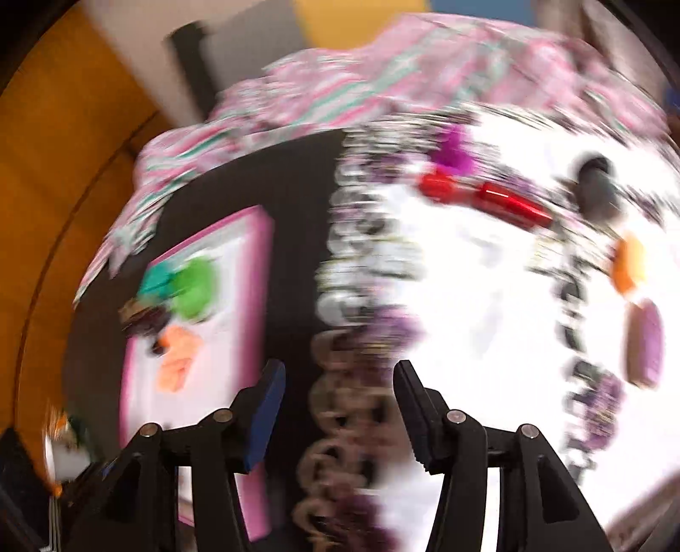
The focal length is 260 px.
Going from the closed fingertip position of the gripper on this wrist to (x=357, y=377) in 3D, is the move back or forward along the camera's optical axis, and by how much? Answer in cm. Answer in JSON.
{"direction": "forward", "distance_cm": 4.2}

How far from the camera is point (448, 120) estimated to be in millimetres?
259

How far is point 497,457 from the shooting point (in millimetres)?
59

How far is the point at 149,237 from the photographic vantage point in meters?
0.394

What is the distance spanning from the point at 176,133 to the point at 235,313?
590 mm

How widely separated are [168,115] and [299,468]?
154.2 centimetres

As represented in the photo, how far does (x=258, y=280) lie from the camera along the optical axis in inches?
9.05

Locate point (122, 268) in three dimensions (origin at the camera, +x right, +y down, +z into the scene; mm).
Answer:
(-456, -60, 410)

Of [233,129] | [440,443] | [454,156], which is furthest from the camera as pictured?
[233,129]

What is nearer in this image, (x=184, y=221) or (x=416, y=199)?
(x=416, y=199)

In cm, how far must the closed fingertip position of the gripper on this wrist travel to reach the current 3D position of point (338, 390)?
5.3

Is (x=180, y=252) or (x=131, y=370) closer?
(x=131, y=370)

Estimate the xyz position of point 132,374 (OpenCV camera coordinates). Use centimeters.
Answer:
(-24.2, 9.2, 22.7)

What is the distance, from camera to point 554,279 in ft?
0.498

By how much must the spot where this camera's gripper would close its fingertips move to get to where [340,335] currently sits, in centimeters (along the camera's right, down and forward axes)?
(0.1, -0.8, 6.1)

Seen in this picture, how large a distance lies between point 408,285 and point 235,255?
18.4 centimetres

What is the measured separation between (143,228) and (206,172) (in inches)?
6.80

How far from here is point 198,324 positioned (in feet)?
0.792

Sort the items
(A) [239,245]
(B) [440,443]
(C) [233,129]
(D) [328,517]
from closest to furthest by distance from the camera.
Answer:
(B) [440,443], (D) [328,517], (A) [239,245], (C) [233,129]

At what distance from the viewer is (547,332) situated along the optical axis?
139 mm

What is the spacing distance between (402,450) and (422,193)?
209 millimetres

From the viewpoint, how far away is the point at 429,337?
0.544 ft

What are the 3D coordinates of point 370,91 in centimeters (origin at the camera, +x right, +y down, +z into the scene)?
(6.6, -41.6, 40.7)

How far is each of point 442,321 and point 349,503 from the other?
0.140 meters

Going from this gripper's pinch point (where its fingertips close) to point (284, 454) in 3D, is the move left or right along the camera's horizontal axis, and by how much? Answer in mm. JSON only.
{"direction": "left", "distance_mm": 41}

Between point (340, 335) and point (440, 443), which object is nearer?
point (440, 443)

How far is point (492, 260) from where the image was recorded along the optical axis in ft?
0.572
